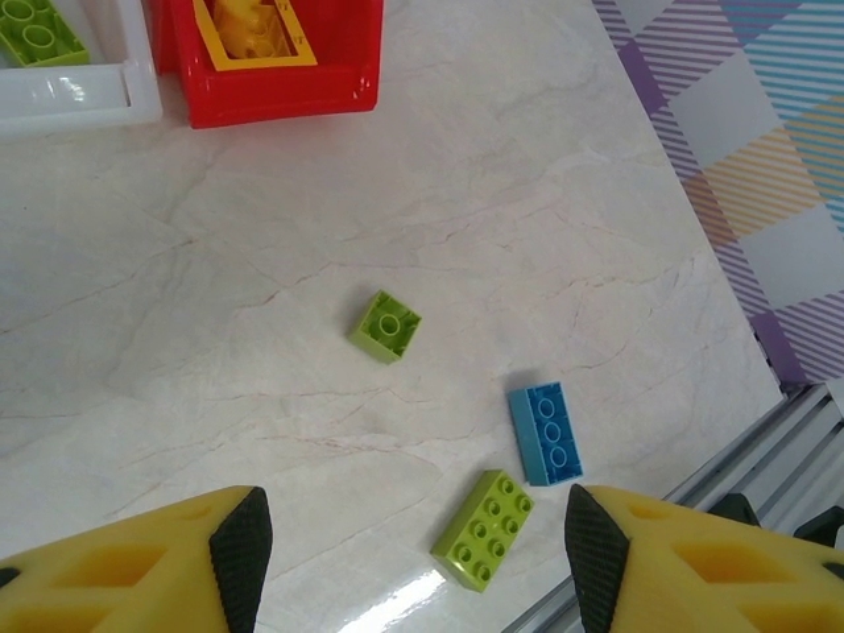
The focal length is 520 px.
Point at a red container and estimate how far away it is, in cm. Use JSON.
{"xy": [340, 27], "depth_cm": 32.8}
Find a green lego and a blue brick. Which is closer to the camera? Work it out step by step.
Green lego: at (472, 546), depth ≈ 29.6 cm
Blue brick: at (537, 408), depth ≈ 34.0 cm
Depths: 29.6 < 34.0
Closer: green lego
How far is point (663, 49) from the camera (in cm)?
57.8
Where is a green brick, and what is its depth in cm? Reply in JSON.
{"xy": [36, 38], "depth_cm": 26.4}
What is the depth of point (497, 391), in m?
0.356
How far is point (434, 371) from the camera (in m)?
0.338
